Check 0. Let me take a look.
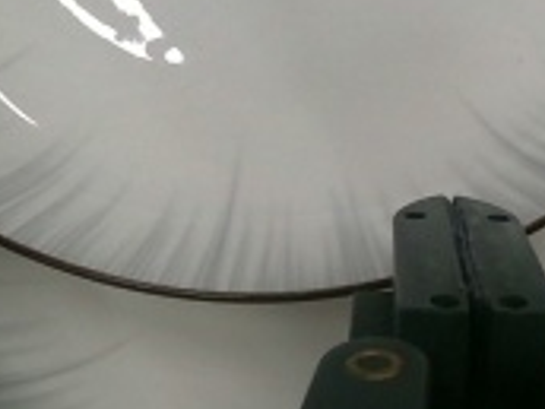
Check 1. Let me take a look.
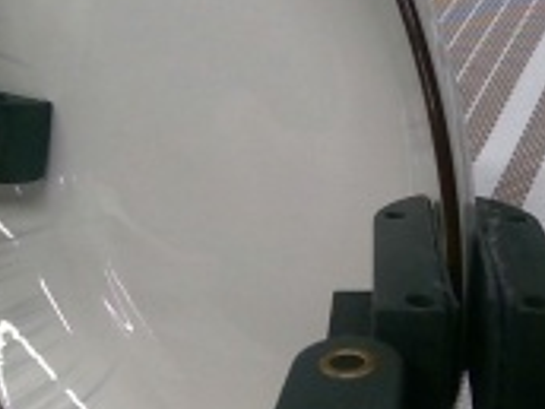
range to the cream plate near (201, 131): 172 mm
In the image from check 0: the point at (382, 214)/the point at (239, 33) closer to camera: The point at (382, 214)
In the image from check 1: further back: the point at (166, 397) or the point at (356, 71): The point at (166, 397)
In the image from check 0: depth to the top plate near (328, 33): 166 mm
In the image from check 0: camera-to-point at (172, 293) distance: 134 mm
